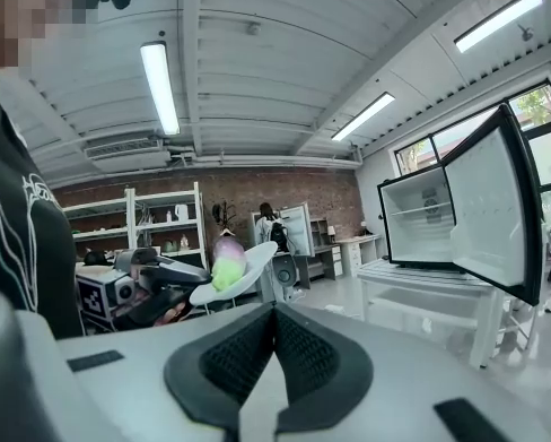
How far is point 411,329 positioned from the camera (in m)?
1.216

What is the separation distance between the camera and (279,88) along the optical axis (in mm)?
2042

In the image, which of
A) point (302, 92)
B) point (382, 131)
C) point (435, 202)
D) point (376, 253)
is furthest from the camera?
point (376, 253)

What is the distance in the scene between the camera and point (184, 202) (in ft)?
9.657

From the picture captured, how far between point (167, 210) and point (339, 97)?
347.9cm

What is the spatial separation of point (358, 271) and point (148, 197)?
292.9 cm

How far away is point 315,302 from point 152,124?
3.741 m

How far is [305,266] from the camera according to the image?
328.1 centimetres

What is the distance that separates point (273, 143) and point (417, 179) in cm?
322.3

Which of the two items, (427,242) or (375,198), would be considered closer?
(427,242)

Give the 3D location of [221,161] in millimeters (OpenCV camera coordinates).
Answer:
(-1021, -1142, 3098)

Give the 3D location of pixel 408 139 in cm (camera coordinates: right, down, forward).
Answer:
(300.0, -186.4, 309.1)

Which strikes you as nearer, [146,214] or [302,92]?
[302,92]

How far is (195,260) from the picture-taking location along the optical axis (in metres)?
2.472

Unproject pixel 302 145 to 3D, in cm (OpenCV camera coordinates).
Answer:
(55.2, -158.9, 339.9)

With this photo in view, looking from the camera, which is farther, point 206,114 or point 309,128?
point 309,128

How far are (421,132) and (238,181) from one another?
4.092 m

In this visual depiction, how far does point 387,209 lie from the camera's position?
3.023ft

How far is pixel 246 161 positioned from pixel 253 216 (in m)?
1.115

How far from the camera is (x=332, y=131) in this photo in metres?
3.286

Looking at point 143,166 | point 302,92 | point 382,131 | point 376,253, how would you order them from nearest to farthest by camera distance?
point 302,92 → point 143,166 → point 382,131 → point 376,253

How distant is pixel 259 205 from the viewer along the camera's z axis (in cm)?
357.0

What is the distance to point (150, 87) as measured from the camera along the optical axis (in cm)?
116.2
